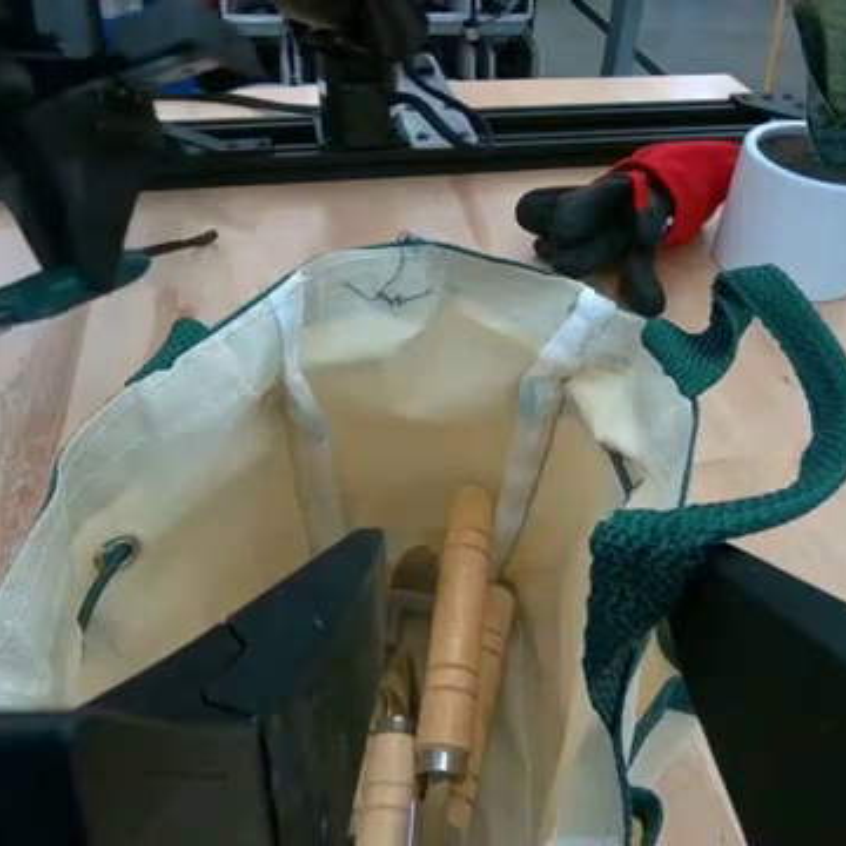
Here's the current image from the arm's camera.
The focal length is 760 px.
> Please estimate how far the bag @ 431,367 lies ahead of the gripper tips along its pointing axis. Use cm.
11.2 cm.
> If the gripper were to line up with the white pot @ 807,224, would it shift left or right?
Right.
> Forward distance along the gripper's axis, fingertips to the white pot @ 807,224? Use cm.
35.0 cm.
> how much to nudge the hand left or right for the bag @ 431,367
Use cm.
Left by 1.6 cm.
